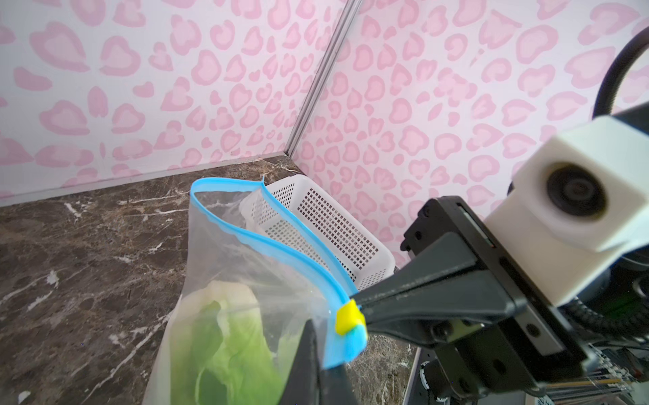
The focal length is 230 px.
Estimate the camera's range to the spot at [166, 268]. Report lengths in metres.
0.426 m

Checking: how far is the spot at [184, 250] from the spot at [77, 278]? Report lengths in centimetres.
15.1 cm

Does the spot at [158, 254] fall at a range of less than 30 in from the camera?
Yep

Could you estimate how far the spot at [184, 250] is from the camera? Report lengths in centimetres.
46.1 cm

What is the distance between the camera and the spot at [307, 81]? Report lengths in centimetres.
78.2 cm

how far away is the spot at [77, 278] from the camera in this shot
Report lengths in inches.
14.0 in

